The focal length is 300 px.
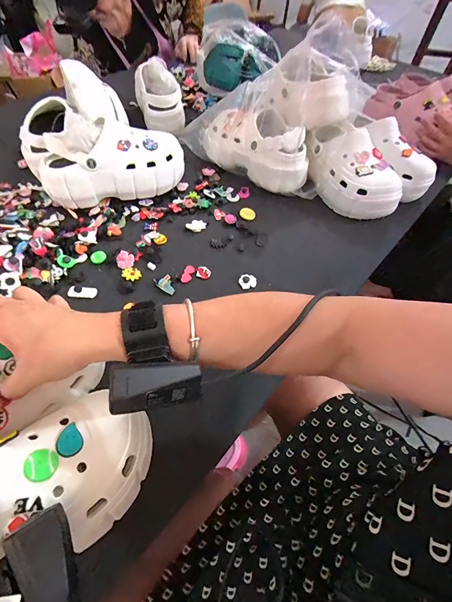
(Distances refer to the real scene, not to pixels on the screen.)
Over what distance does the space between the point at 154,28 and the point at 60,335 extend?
1.273 m

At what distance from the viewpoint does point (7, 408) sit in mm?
281

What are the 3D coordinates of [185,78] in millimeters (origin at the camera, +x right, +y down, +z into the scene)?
(-119, -656, 893)

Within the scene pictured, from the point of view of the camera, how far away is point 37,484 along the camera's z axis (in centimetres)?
24.0

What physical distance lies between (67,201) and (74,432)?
424 mm

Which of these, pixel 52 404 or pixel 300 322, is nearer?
pixel 300 322

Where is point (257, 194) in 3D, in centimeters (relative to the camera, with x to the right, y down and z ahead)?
(6.3, -21.5, 61.0)

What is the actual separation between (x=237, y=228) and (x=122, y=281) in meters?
0.223

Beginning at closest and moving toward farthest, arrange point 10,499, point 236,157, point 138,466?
point 10,499, point 138,466, point 236,157

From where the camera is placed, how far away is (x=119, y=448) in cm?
27.6

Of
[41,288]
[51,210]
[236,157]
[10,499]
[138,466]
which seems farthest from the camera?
[236,157]

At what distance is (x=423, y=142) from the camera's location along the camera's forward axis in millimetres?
713

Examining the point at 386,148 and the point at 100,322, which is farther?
the point at 386,148

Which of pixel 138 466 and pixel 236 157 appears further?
pixel 236 157

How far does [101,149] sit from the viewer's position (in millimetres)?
504

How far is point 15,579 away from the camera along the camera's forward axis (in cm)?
18.2

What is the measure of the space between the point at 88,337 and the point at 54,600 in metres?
0.165

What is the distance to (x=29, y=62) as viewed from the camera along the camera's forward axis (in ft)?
6.094

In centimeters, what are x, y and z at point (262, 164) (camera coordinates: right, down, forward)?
(7.0, -26.4, 58.4)

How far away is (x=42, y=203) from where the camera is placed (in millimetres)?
559

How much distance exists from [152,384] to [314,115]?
558 millimetres

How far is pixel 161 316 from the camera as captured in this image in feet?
0.845

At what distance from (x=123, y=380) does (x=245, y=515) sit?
14.97 inches
